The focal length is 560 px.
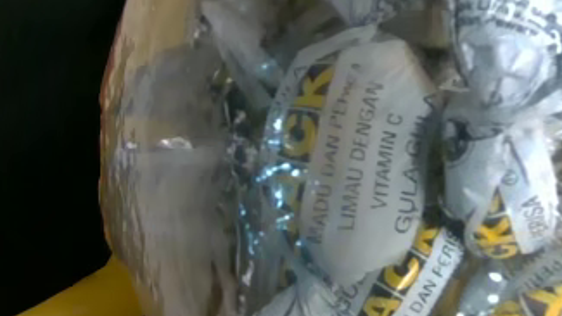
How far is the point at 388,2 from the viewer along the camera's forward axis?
2.84 inches

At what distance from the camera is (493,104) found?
0.227 feet

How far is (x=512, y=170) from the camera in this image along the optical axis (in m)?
0.069

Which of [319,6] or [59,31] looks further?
[59,31]

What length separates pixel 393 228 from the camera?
0.070m

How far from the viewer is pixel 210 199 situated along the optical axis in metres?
0.076

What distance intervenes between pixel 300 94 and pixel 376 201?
17 millimetres

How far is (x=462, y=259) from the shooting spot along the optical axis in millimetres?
71

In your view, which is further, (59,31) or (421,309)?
(59,31)

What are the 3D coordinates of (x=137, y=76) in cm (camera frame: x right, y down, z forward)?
(-2.0, -1.1, 7.9)

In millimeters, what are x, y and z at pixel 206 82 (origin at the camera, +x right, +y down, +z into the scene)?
(-10, -10, 76)

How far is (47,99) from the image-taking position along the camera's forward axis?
0.135 meters

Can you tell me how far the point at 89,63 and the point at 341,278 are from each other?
98 millimetres

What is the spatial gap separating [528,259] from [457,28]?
0.102 feet

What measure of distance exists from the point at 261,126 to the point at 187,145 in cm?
1.1

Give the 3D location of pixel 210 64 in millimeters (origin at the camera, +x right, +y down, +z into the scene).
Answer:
(-10, -13, 76)

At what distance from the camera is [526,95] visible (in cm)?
6.9

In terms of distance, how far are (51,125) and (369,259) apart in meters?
0.097

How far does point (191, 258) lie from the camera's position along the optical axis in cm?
7.7

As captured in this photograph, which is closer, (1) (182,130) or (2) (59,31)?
(1) (182,130)
